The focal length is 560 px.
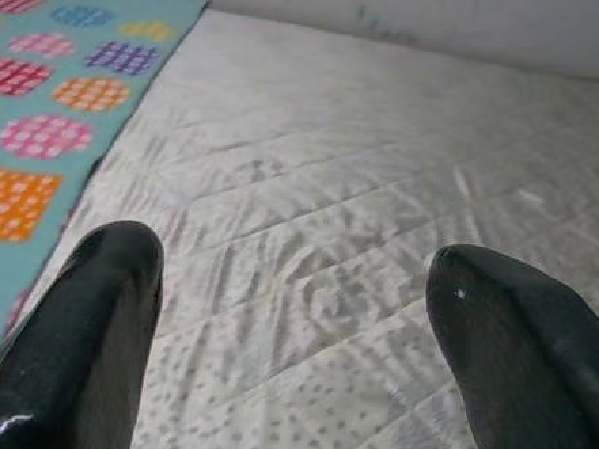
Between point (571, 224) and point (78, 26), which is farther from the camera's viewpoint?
point (78, 26)

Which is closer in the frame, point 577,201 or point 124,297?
point 124,297

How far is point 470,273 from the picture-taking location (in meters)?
0.091

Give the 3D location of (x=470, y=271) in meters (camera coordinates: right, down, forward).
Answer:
(0.027, 0.008, 0.091)

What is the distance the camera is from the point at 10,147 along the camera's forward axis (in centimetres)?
75.5

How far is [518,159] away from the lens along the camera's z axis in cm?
101.8

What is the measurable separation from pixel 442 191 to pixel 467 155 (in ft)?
0.524

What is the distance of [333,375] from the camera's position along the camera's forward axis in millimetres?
553

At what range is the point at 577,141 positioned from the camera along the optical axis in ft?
3.727

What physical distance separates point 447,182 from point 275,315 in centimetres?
43.2

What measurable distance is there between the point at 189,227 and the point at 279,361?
9.01 inches

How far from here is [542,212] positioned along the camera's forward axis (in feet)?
2.900

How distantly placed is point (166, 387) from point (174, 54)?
80.6 cm

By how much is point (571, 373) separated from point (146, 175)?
750 mm

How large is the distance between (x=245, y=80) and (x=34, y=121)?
1.365 ft

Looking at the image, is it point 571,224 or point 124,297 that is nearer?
point 124,297

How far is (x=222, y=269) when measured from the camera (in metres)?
0.644

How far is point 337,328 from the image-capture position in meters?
0.603

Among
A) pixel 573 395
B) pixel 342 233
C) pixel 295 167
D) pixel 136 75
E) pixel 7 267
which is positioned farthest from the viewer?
pixel 136 75

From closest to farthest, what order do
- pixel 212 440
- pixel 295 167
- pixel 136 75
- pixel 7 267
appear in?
pixel 212 440, pixel 7 267, pixel 295 167, pixel 136 75

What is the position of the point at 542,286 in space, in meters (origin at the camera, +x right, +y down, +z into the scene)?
(0.034, 0.009, 0.079)

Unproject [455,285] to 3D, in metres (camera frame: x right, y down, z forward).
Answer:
(0.026, 0.010, 0.096)

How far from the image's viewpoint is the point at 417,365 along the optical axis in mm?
583
